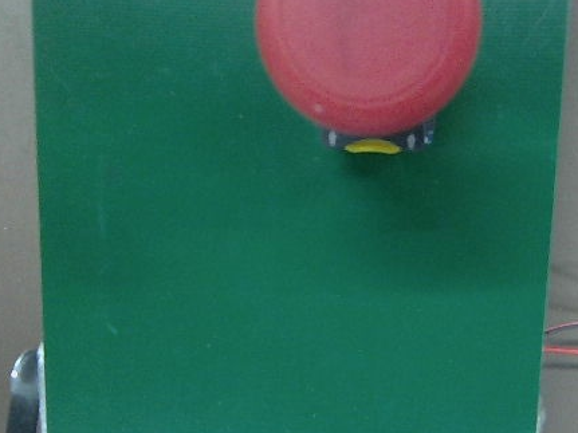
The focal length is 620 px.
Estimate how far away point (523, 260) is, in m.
0.18
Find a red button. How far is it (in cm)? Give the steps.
Location: (370, 14)
Opposite edges: (256, 32), (479, 32)
Apparent size = 479 - 256 = 223 px
Physical size: about 4.7 cm
Distance from the camera = focal length * physical size / apparent size = 620 * 4.7 / 223 = 13.1 cm
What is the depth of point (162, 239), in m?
0.18
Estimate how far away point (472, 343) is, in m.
0.18
